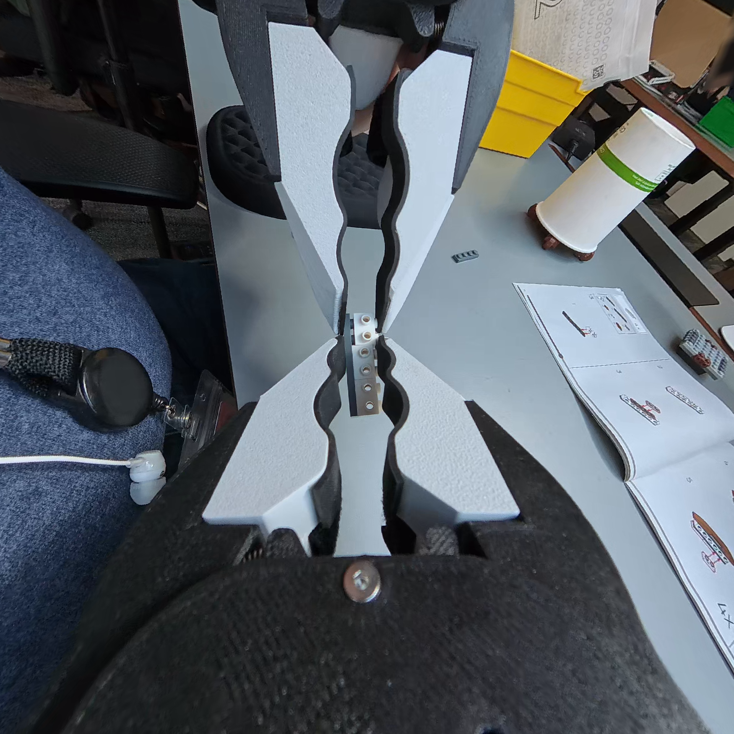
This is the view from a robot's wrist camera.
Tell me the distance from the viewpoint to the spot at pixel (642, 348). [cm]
It's 33.1 centimetres away.

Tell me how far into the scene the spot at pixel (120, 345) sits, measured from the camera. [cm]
The depth is 13.5 centimetres.

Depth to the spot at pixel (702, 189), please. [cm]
Looks like 333.2 centimetres.

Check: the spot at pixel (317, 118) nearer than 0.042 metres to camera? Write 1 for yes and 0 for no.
0

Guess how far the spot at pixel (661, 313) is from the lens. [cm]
About 38.6 centimetres from the camera.

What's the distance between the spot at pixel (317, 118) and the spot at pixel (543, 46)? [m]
~0.537 metres

